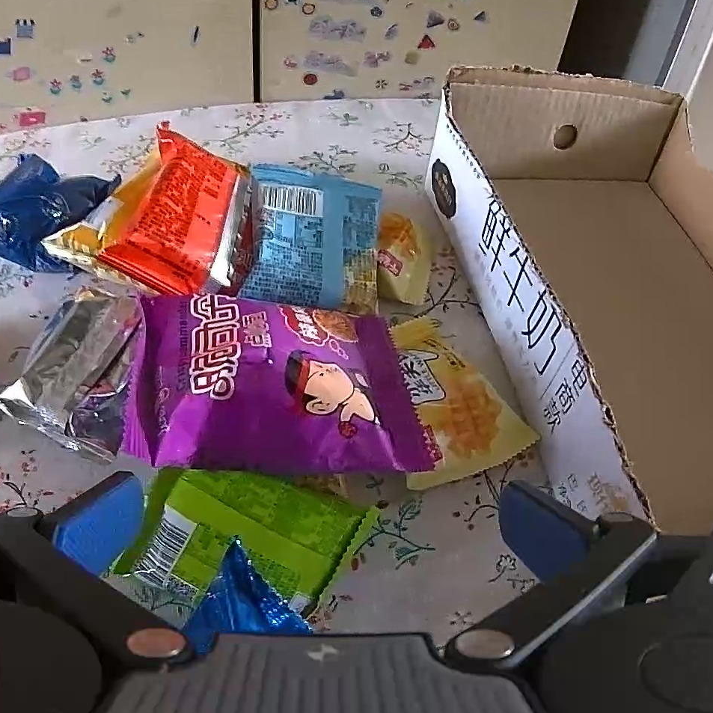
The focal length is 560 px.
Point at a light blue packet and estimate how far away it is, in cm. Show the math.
Position in the image: (316, 238)
Edges: (257, 233), (376, 245)
Apparent size = √((376 − 257)² + (245 − 233)²) = 120 px
Physical size ≈ 5.9 cm
Depth = focal length × physical size / apparent size = 560 × 5.9 / 120 = 27.5 cm
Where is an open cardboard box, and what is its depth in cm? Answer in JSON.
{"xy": [675, 290], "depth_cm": 30.0}
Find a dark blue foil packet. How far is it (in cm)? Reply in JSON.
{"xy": [17, 212], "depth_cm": 26.4}
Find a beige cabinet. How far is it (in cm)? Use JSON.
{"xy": [242, 13], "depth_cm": 35.6}
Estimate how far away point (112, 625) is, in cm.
5.8
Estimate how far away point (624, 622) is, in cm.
5.5
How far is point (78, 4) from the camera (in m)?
0.321
